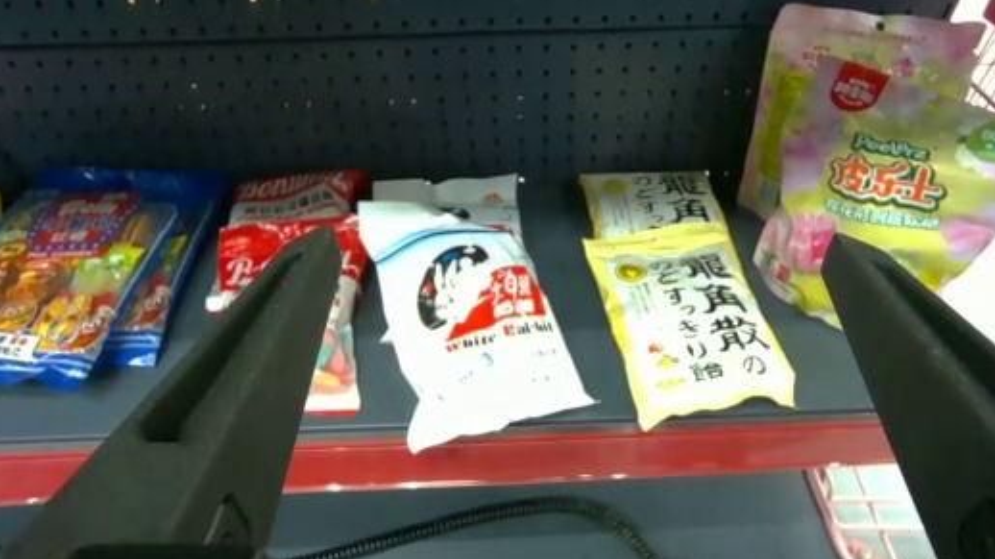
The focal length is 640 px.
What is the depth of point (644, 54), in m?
0.56
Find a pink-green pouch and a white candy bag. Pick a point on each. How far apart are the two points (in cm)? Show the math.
Pink-green pouch: at (878, 135), depth ~ 45.5 cm
White candy bag: at (473, 308), depth ~ 47.2 cm
Gap across the image ~ 32.0 cm
Depth gap = 47.2 - 45.5 = 1.7 cm
Distance = sqrt(gap across the image**2 + depth gap**2) = sqrt(32.0**2 + 1.7**2) = 32.0 cm
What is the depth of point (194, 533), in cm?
7.2
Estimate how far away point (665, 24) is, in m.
0.54
